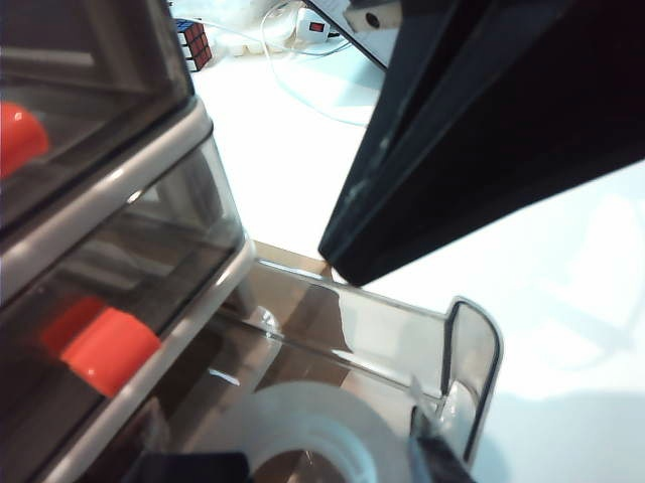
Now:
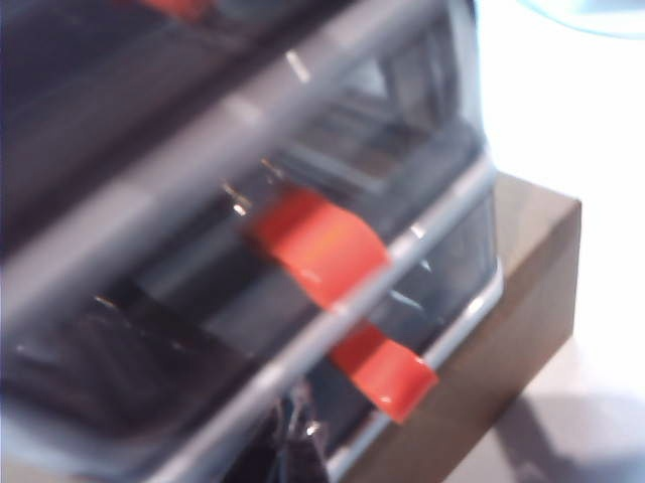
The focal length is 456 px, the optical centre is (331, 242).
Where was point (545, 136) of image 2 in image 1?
[319, 204]
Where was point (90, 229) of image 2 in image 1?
out of view
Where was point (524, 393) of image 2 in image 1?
hidden
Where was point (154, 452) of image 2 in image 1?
out of view
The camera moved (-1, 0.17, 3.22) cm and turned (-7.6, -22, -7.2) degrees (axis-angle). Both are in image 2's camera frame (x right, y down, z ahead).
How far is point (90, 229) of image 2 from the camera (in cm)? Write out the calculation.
In image 1: out of view, so can't triangulate
Depth ≈ 6.0 cm
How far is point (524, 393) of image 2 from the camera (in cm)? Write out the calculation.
In image 1: hidden, so can't triangulate
Depth ≈ 22.4 cm
